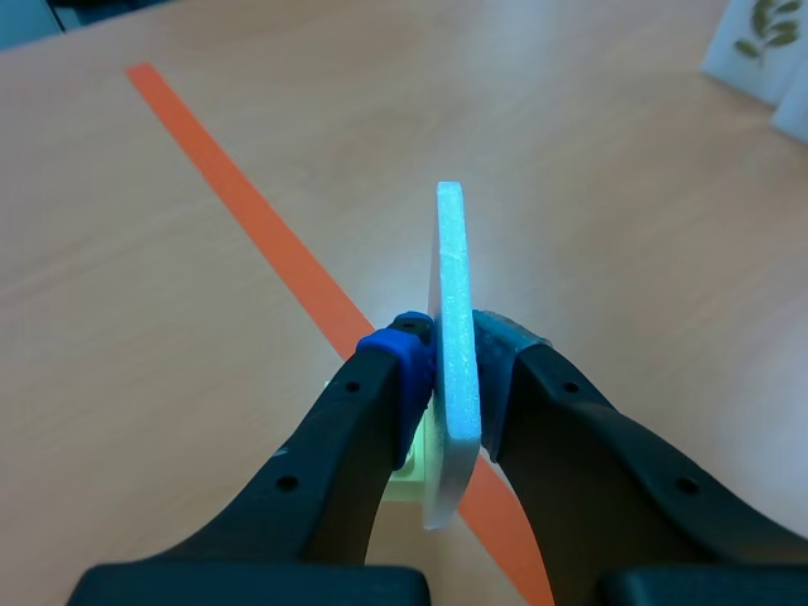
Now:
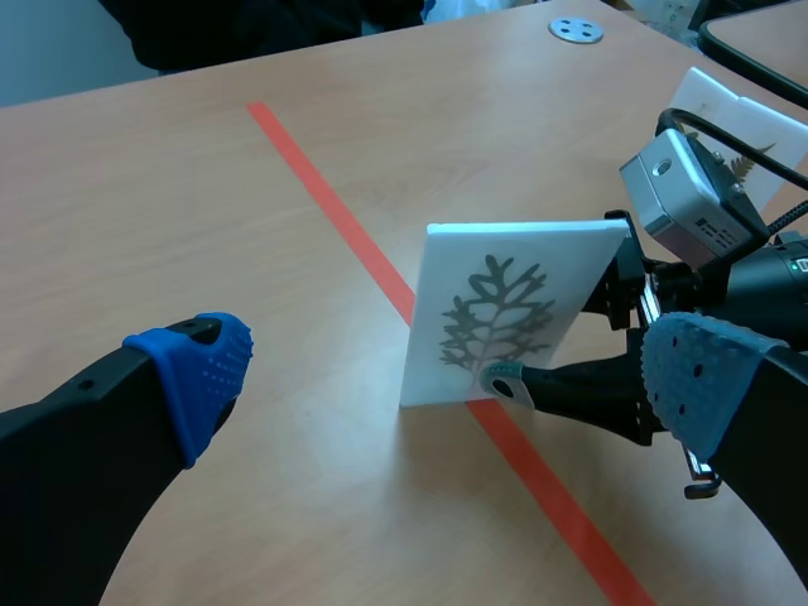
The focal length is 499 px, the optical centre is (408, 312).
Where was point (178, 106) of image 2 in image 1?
[31, 84]
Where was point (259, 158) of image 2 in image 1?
[136, 139]
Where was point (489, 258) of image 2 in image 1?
moved
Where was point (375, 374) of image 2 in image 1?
hidden
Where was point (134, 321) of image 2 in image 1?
out of view
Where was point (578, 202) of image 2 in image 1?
[615, 142]
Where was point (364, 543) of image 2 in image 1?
out of view
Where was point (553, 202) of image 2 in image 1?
[576, 147]
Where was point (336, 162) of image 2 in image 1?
[247, 130]
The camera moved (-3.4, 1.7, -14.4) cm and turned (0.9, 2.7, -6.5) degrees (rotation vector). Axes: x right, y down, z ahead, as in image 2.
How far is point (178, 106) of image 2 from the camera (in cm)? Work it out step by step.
Match in image 1: (31, 84)
Lens distortion: small
With the camera's turn undone = (31, 84) rotated by (-0.9, -2.7, 6.5) degrees = (25, 42)
Shift in x = 25 − 178 = -153 px
Pixels from centre = 25 − 408 = -383 px
Depth = (focal length × move right − pixels from centre × move ahead) ÷ shift = (499 × (-3.4) − (-383) × (-14.4)) ÷ (-153) = (-1696.6 − 5515.2) ÷ (-153) = -7211.8 ÷ (-153) = 47.1 cm
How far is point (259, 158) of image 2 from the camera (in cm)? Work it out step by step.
Match in image 1: (136, 139)
Lens distortion: small
With the camera's turn undone = (136, 139) rotated by (-0.9, -2.7, 6.5) degrees = (128, 112)
Shift in x = 128 − 259 = -131 px
Pixels from centre = 128 − 408 = -280 px
Depth = (focal length × move right − pixels from centre × move ahead) ÷ shift = (499 × (-3.4) − (-280) × (-14.4)) ÷ (-131) = (-1696.6 − 4032) ÷ (-131) = -5728.6 ÷ (-131) = 43.7 cm
